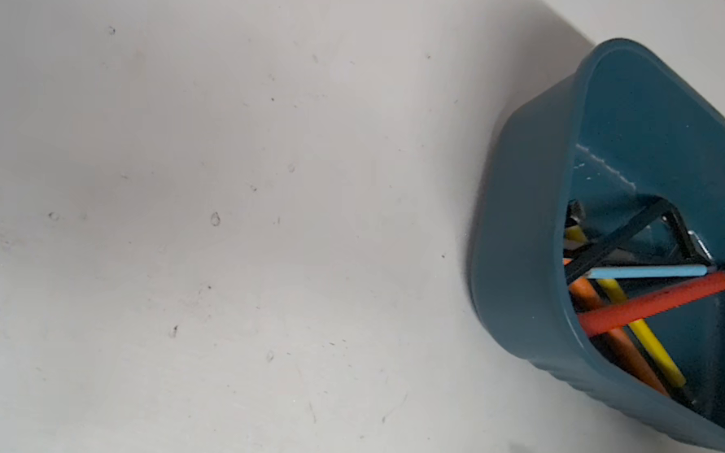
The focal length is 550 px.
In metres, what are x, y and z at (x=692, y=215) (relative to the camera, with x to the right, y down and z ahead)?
(0.216, -0.005, 0.399)

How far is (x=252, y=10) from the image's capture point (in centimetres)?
26.1

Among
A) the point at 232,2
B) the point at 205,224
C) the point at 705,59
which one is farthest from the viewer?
the point at 705,59

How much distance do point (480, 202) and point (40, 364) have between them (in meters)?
0.23

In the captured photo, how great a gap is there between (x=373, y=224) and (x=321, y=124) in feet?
0.17

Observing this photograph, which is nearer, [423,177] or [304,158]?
[304,158]

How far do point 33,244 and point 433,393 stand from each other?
194 millimetres

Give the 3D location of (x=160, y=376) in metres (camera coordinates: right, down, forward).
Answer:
(-0.081, 0.056, 0.205)

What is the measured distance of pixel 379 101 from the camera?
0.29m

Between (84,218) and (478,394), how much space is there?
210 mm

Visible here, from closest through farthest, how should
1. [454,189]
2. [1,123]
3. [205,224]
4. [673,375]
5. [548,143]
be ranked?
[1,123]
[205,224]
[548,143]
[454,189]
[673,375]

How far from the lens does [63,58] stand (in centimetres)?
20.8

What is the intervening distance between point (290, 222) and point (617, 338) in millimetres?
214

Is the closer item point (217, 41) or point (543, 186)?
point (217, 41)

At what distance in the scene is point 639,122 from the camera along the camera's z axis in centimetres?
33.8

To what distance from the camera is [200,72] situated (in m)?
0.24

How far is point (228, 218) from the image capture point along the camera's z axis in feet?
0.77

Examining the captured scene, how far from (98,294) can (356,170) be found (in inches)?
5.28

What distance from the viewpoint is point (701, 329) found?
0.41 meters

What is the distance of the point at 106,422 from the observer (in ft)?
0.63

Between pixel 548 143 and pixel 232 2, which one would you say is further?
pixel 548 143

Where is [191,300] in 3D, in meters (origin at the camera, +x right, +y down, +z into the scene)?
(-0.071, 0.029, 0.218)

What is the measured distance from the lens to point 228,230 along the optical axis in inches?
9.16
